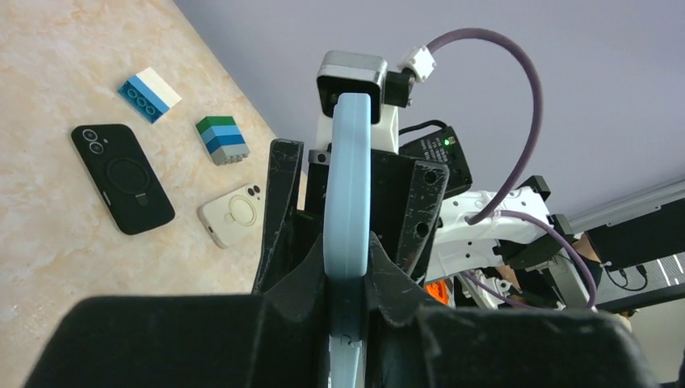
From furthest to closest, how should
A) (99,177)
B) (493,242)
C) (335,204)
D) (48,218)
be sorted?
(493,242), (99,177), (48,218), (335,204)

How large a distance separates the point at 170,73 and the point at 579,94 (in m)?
0.77

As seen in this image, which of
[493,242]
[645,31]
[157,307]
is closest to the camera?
[157,307]

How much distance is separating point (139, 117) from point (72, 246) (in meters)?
0.22

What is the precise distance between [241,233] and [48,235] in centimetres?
25.1

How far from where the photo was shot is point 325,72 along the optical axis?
0.21 metres

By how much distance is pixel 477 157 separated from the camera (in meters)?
0.78

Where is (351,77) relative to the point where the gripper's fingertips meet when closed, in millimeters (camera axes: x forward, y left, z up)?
(59, -2, 89)

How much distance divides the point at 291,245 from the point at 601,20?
70.2cm

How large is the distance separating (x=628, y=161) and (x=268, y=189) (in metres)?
0.80

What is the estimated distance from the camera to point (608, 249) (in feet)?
2.87

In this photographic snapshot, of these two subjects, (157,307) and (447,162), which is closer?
(157,307)

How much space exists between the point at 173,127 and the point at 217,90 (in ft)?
0.56

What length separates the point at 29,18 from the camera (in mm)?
449

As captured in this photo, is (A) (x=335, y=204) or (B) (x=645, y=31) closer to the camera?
(A) (x=335, y=204)

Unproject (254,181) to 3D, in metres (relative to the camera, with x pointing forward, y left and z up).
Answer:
(0.670, 0.181, 0.024)

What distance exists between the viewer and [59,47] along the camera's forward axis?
464 mm

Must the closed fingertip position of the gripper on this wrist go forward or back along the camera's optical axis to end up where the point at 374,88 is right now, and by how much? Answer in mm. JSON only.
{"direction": "forward", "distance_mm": 60}

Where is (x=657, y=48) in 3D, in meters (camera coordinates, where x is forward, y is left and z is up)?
(0.610, -0.547, 0.256)

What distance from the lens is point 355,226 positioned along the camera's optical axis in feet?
0.34

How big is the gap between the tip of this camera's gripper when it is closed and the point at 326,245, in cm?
4.6

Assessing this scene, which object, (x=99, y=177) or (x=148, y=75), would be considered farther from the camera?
(x=148, y=75)

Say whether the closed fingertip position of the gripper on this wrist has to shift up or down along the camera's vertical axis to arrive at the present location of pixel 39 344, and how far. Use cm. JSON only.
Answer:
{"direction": "down", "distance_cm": 12.1}

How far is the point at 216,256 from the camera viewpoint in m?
0.53

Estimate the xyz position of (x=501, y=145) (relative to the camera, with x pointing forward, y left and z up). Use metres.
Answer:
(0.754, -0.332, 0.106)

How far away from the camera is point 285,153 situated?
232mm

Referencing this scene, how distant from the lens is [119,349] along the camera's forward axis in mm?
31
